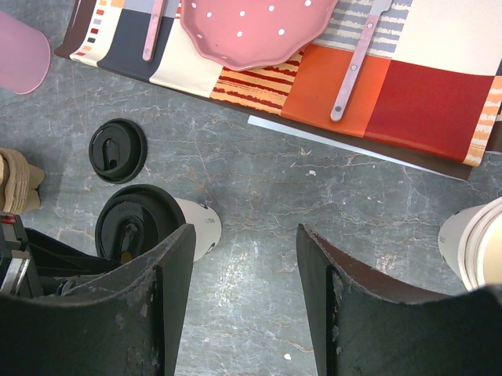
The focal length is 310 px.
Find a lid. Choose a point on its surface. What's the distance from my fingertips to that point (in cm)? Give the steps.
Where the fingertips would meet: at (245, 231), depth ≈ 14.9 cm
Lid: at (118, 146), depth ≈ 40.0 cm
Ahead = object depth - fingertip depth = 40.0 - 14.9 = 25.1 cm
Right of the fingertips ≈ -17.0 cm
Down from the fingertips ≈ -7.6 cm
Total distance = sqrt(ahead^2 + right^2 + down^2) = sqrt(25.1^2 + (-17.0)^2 + (-7.6)^2) = 31.3 cm
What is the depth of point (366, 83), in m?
0.319
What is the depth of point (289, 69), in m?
0.347
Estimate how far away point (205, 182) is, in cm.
37.7
